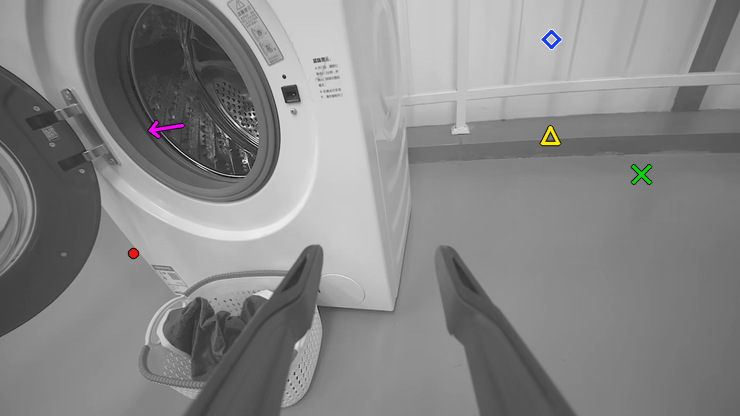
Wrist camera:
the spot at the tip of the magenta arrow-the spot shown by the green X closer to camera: The spot at the tip of the magenta arrow.
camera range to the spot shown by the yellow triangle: 95.6 centimeters.
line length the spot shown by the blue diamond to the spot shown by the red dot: 152.4 centimeters.
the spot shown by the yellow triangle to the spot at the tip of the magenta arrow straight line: 110.6 centimeters.
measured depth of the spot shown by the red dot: 89.9 centimeters.
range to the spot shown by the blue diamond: 89.4 centimeters.
